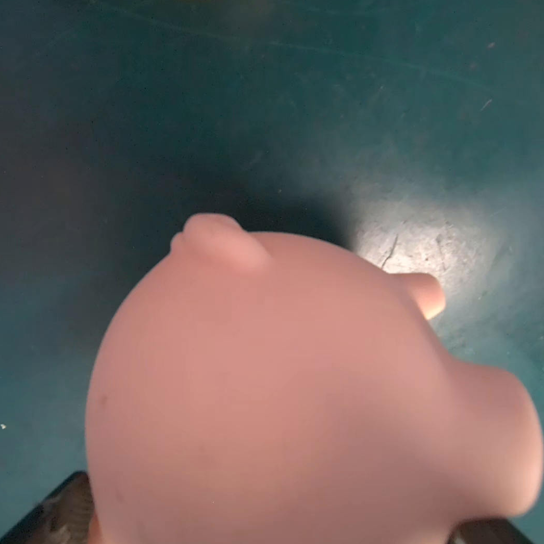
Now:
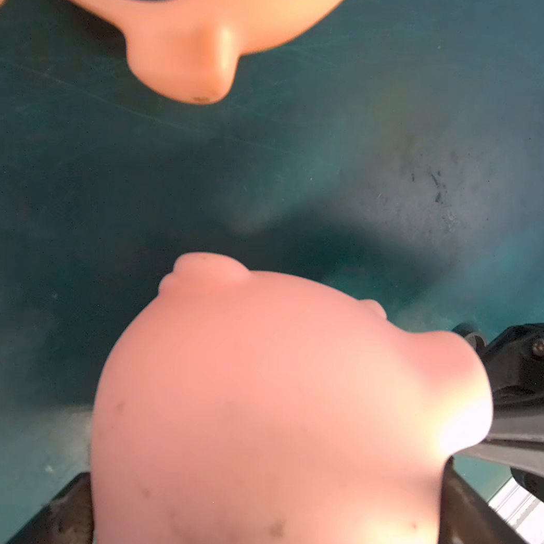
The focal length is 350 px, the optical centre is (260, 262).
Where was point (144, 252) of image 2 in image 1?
[187, 177]
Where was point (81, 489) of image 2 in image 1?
on the gripper
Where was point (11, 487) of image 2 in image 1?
[91, 379]
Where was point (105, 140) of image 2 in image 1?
[141, 60]
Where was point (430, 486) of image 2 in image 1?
moved
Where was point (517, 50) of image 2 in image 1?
out of view
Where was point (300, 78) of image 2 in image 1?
out of view
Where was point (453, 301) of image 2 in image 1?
out of view
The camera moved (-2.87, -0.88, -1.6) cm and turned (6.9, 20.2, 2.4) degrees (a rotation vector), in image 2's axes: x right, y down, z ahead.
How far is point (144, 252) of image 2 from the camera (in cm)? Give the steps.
Same point in image 1: (187, 177)
Lens distortion: small, but non-square pixels can throw off triangulation
Depth: about 13.1 cm
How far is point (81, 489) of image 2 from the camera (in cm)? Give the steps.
Same point in image 1: it moves with the camera, so can't triangulate
Depth: about 8.4 cm
